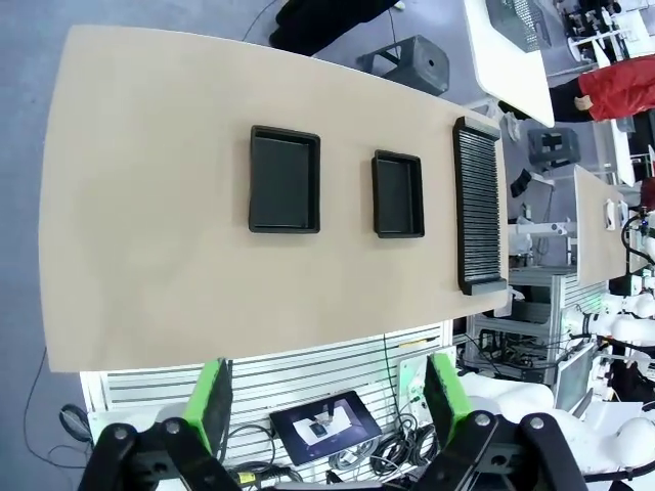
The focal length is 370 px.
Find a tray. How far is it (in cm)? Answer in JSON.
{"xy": [285, 155], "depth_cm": 67.6}
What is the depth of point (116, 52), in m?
0.499
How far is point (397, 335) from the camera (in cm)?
100.4
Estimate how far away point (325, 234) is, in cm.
72.8
